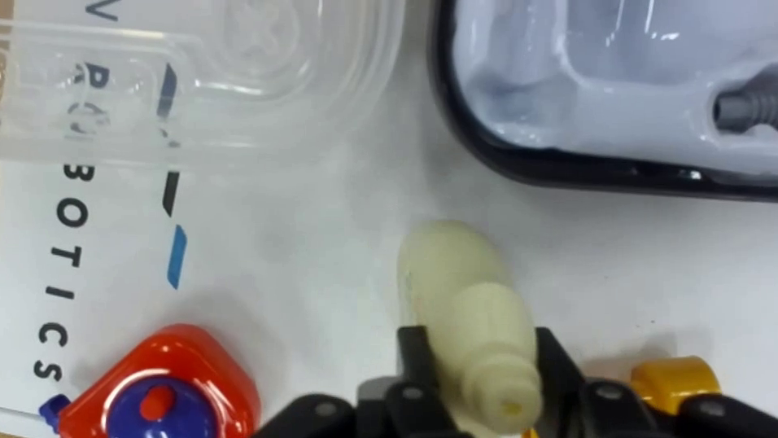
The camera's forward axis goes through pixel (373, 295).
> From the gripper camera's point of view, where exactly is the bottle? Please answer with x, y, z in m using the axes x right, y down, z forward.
0.024, 0.004, 0.153
